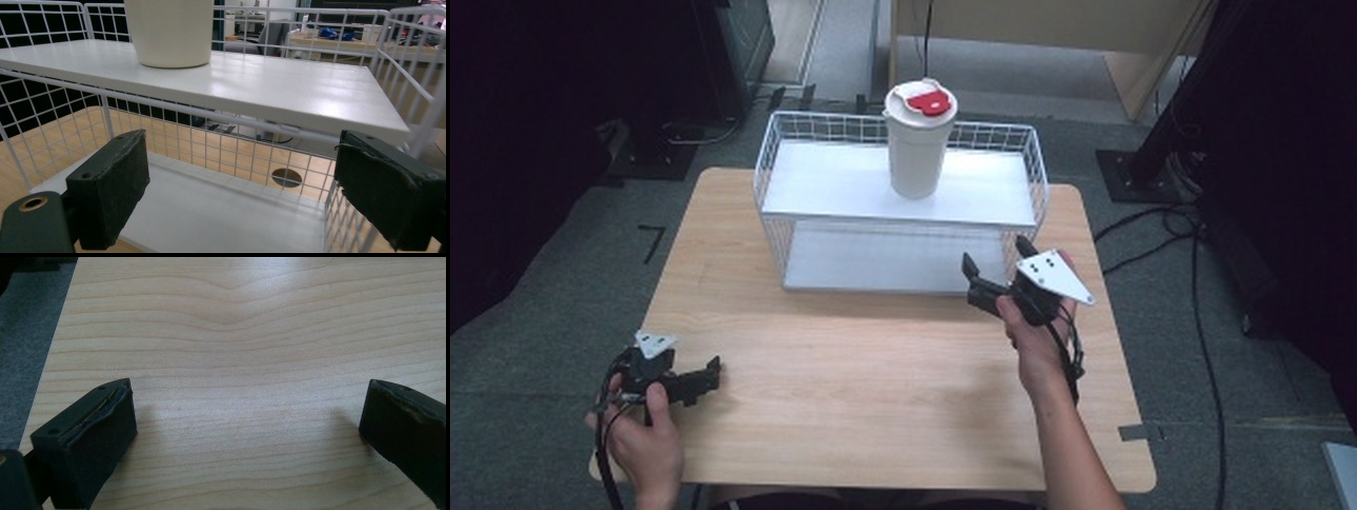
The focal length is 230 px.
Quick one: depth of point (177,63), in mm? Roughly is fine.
About 213 mm.
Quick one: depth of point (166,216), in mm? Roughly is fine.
About 286 mm.
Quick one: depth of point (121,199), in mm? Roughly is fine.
About 73 mm.
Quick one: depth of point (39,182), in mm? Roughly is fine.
About 349 mm.
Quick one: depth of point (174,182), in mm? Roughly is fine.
About 340 mm.
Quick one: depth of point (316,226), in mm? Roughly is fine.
About 277 mm.
